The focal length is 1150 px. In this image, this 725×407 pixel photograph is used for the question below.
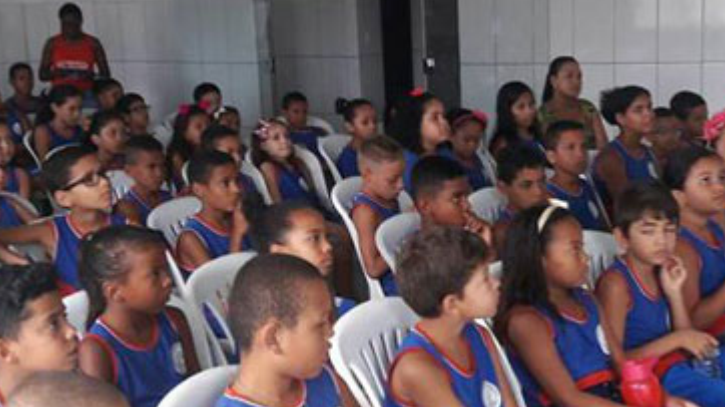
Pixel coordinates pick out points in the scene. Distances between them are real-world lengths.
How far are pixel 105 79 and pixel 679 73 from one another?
12.1 ft

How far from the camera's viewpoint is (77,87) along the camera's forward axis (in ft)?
23.7

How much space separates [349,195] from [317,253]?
1428mm

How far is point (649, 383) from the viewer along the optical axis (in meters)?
2.56

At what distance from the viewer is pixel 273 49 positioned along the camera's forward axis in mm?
8043

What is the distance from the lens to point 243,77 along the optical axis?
8.05 metres

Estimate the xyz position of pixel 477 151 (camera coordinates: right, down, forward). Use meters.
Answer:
(0.52, -0.24, 5.18)

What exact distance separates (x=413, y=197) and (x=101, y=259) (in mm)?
1632

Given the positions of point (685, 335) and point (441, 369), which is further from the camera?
point (685, 335)

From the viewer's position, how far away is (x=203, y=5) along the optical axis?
318 inches

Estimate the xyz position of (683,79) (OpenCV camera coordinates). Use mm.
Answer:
(1736, -675, 6071)

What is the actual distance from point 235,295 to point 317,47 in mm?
6263

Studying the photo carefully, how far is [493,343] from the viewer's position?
2.43 meters

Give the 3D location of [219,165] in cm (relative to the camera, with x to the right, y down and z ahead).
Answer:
(-46, -12, 382)

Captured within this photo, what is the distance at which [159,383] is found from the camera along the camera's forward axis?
2562 mm

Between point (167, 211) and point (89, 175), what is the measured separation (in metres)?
0.35

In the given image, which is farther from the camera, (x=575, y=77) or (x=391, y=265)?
(x=575, y=77)

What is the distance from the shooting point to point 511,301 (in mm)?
2662

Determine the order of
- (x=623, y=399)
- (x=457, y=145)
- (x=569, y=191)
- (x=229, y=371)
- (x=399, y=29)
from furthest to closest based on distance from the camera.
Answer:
(x=399, y=29) → (x=457, y=145) → (x=569, y=191) → (x=623, y=399) → (x=229, y=371)

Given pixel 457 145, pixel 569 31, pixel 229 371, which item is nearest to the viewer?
pixel 229 371

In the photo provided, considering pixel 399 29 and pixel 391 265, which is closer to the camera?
pixel 391 265

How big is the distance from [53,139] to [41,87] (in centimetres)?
246

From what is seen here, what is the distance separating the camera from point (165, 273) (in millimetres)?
2621
